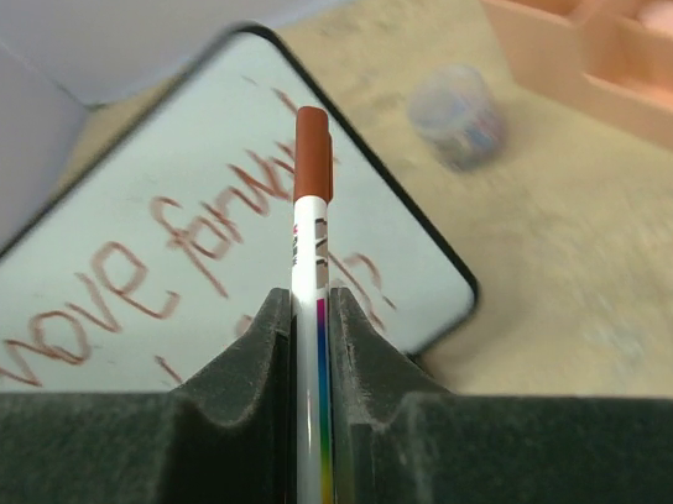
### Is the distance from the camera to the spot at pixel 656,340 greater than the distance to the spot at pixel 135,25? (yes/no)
No.

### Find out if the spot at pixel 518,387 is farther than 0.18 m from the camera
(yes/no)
Yes.

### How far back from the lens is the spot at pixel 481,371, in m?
Around 0.329 m.

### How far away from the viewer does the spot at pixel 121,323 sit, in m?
Around 0.324 m.

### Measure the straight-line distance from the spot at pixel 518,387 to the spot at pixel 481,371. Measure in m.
Approximately 0.024 m.

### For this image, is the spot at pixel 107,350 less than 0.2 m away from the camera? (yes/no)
No.

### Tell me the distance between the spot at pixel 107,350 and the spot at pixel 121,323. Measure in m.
Around 0.022 m.

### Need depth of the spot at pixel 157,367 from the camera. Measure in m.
Estimated at 0.332 m.

